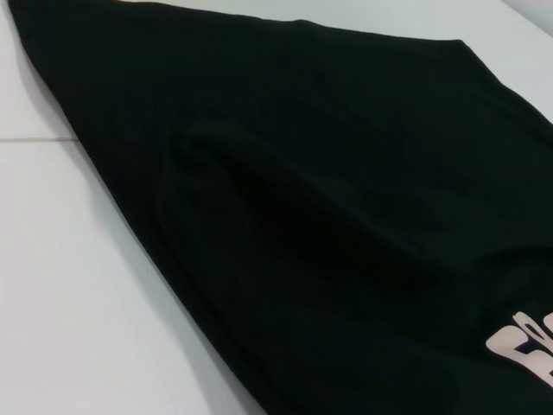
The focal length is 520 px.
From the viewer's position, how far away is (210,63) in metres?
0.409

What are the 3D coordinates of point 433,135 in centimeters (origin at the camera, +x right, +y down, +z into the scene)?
(13.9, -6.4, 45.1)

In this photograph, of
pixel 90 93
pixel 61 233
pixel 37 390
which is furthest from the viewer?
pixel 90 93

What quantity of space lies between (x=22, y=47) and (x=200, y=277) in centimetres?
21.6

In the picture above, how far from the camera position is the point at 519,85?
2.099 feet

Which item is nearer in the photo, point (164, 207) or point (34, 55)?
point (164, 207)

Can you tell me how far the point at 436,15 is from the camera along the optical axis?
2.413 feet

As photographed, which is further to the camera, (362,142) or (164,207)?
(362,142)

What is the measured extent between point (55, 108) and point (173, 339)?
172mm

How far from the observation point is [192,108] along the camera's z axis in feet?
1.182

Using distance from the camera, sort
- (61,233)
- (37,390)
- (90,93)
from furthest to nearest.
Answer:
(90,93) > (61,233) > (37,390)

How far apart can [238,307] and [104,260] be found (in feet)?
0.225

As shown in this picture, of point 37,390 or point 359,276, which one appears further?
point 359,276

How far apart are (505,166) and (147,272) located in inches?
13.23

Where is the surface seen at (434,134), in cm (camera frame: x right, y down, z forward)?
(14.0, -6.5, 45.3)

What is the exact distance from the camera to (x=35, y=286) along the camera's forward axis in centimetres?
23.2

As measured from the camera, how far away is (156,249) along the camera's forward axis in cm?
26.6

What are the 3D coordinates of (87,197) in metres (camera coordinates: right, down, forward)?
(-0.097, -0.007, 0.280)

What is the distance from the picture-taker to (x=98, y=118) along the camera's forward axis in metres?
0.322

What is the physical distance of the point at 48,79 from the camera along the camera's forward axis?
0.337 metres

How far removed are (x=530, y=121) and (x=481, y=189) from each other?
6.05 inches

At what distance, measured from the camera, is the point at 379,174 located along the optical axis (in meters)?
0.386

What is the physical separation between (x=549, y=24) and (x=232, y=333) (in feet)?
2.938
